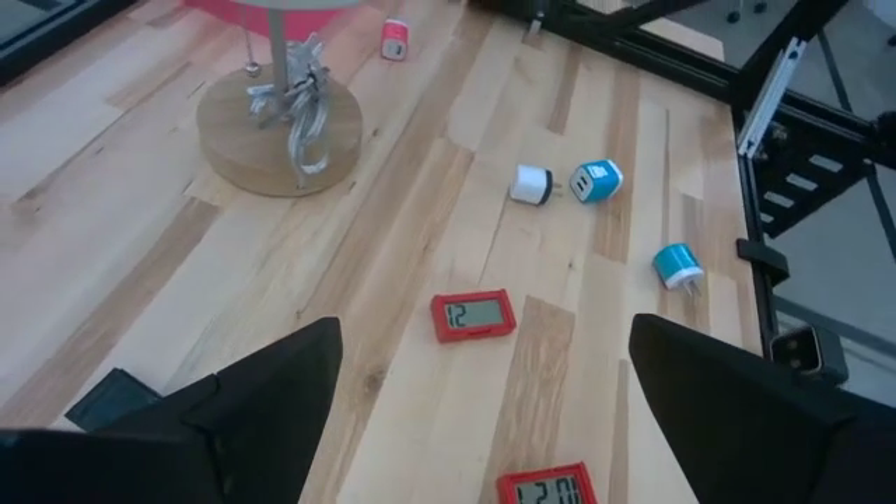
how long the red clock near 473,314 is, in millimetres? Digits only.
Answer:
65
Measure the width of the red clock near 473,314 from the image. (in millimetres) Digits only.
Answer:
37
